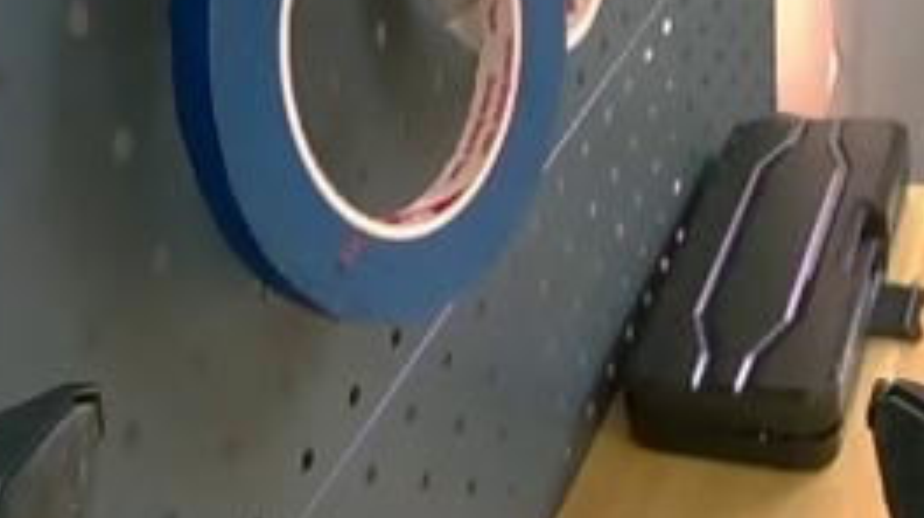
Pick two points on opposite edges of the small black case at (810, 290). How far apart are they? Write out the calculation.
Actual span: about 11.5 cm
Edge pixels: (667, 267), (919, 309)
Apparent span = sqrt((919 - 667)^2 + (309 - 267)^2) = 255 px
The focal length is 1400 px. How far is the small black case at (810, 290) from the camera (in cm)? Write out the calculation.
Depth = focal length * actual span / apparent span = 1400 * 11.5 / 255 = 63.1 cm
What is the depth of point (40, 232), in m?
0.242
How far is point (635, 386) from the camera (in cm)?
56.0
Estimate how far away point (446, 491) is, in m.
0.425
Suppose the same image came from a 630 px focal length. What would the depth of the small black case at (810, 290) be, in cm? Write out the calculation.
Depth = focal length * actual span / apparent span = 630 * 11.5 / 255 = 28.4 cm
